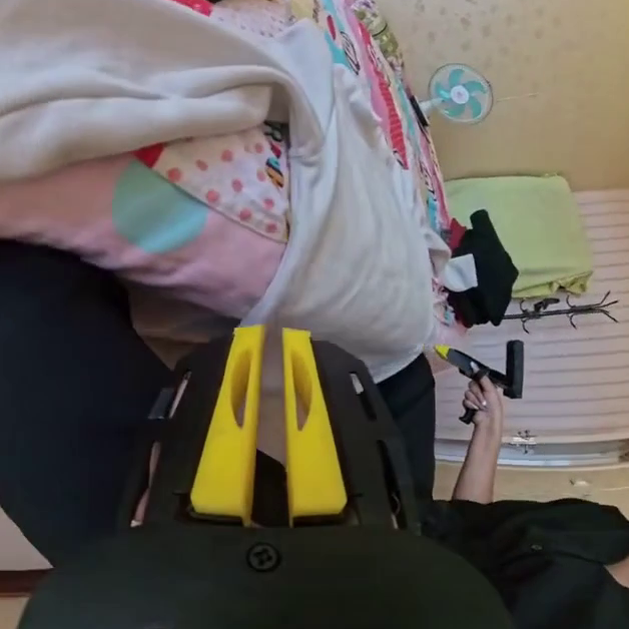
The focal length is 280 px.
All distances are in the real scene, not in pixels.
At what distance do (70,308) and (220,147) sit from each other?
0.469ft

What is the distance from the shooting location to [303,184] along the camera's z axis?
22.7 cm

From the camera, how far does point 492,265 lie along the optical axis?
0.912 meters

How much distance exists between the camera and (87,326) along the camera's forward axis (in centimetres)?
13.1

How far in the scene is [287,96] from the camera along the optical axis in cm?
17.6

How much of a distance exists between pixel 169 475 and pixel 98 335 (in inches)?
4.87

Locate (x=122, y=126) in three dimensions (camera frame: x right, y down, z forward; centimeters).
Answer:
(-10.1, -10.7, 11.3)

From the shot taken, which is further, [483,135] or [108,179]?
[483,135]

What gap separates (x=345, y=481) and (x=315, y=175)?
0.237m

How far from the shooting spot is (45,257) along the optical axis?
0.117 meters

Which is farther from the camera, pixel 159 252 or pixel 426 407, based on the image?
pixel 426 407

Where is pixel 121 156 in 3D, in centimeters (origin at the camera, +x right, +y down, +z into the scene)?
(-10.6, -9.4, 12.4)

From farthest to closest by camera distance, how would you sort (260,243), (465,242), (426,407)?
1. (465,242)
2. (426,407)
3. (260,243)

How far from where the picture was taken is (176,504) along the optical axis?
0.052 metres

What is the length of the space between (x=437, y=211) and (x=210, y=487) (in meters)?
1.257

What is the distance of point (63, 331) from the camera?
115mm

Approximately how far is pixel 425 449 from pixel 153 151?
0.644 meters

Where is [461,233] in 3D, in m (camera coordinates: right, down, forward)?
(0.596, -0.329, 1.049)

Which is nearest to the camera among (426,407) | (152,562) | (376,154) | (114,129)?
(152,562)

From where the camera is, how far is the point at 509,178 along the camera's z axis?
6.704 ft

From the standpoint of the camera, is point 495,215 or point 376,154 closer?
point 376,154

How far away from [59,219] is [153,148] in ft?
0.227

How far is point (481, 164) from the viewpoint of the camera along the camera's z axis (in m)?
2.030
